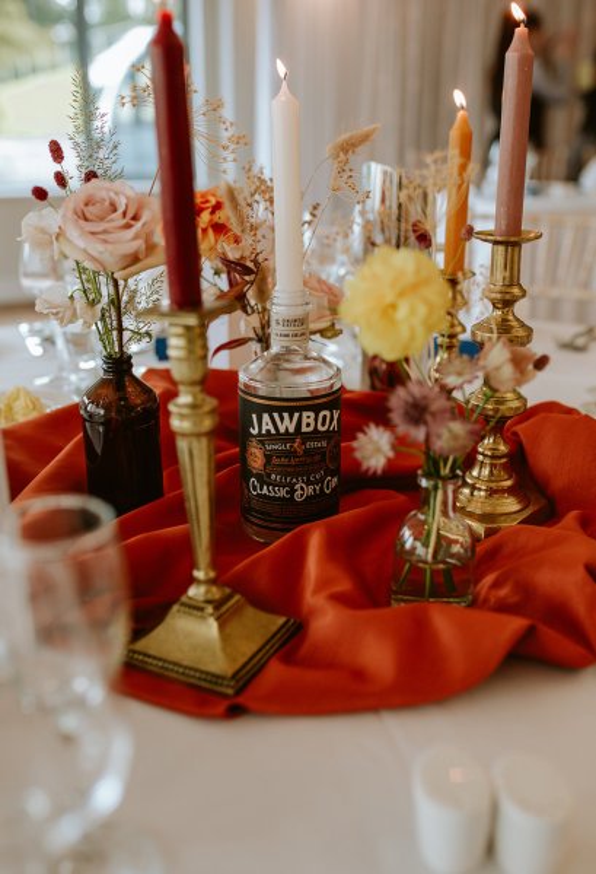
Q1. If you stretched a string from the glass gin bottle at (289, 429) straight to the orange taper candle at (458, 187), how long would it be? Round it.
A1. 1 ft

Q2. Tell me the actual length of the brass candlestick holder at (206, 606). Round it.
A2. 1 ft

Q3. Would the dusty pink taper candle at (515, 132) go between two walls 0.16 ft apart?
(A) Yes (B) No
A3. (A)

